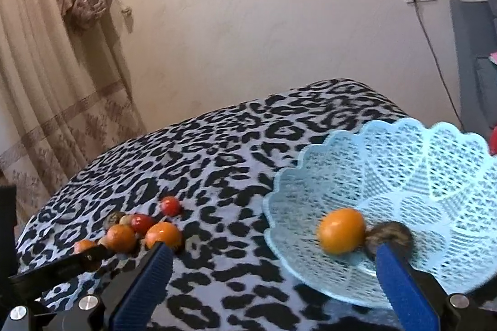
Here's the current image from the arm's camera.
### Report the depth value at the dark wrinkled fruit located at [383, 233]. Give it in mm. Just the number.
201

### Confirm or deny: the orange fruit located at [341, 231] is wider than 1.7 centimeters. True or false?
True

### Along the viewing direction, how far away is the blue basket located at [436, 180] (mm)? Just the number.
248

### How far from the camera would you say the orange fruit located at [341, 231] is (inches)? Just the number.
8.4

